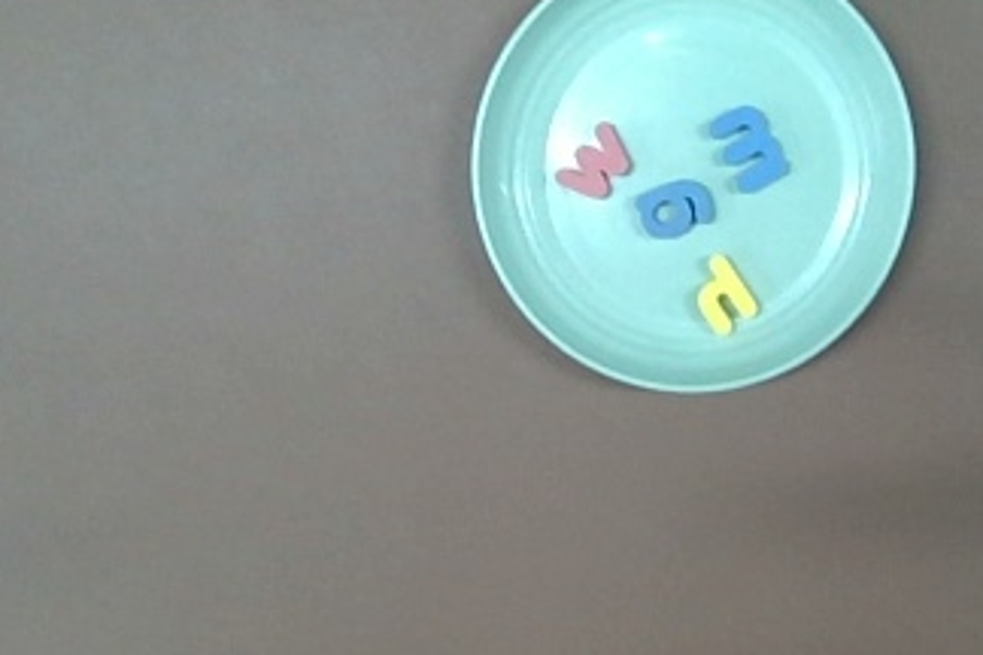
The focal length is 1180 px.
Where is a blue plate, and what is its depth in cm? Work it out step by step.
Location: (690, 137)
Endpoints: (537, 9), (852, 324)
Size in the image = sqrt((852 - 537)**2 + (324 - 9)**2) = 445 px
Actual size ~ 20.0 cm
Depth = focal length * actual size / size in the image = 1180 * 20.0 / 445 = 53.0 cm
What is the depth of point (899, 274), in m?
0.56
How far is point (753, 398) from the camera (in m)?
0.58
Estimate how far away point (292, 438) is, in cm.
58.5
